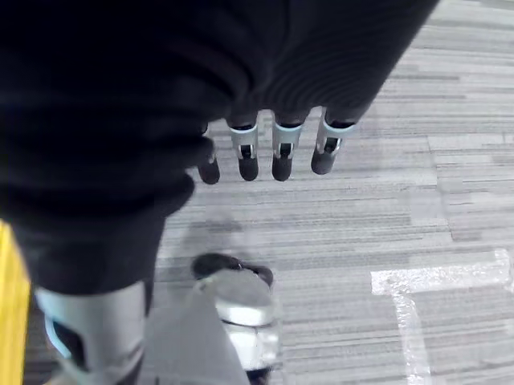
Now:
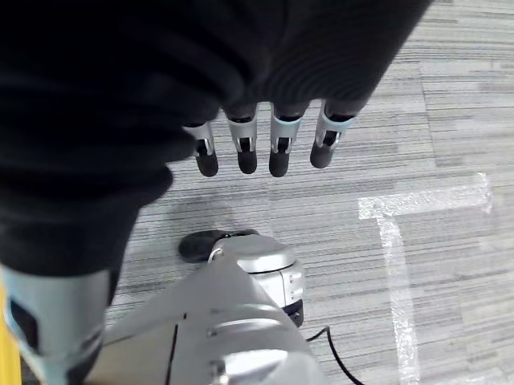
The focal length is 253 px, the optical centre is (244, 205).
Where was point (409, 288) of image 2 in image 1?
[430, 376]
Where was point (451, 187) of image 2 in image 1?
[470, 263]
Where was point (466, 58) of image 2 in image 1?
[476, 132]
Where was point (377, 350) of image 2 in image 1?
out of view
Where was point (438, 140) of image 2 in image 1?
[453, 214]
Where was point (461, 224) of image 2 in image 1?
[484, 305]
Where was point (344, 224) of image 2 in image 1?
[357, 300]
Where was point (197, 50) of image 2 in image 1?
on the gripper
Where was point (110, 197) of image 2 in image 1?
on the gripper
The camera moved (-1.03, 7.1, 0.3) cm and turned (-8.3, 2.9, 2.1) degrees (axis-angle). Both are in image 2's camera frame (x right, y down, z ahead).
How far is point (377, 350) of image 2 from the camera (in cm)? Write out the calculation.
Match in image 1: out of view, so can't triangulate
Estimated depth ≈ 58.2 cm
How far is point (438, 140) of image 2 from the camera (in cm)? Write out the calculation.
Match in image 1: (453, 214)
Lens distortion: small
Without the rotation = (453, 214) rotated by (8.3, -2.9, -2.1) degrees = (433, 170)
Disparity in y = 170 − 140 = 30 px
Pixels from centre = 170 − 205 = -35 px
Depth = (focal length × move down − pixels from centre × move ahead) ÷ disparity = (253 × 7.1 − (-35) × 0.3) ÷ 30 = (1796.3 − (-10.5)) ÷ 30 = 1806.8 ÷ 30 = 60.2 cm
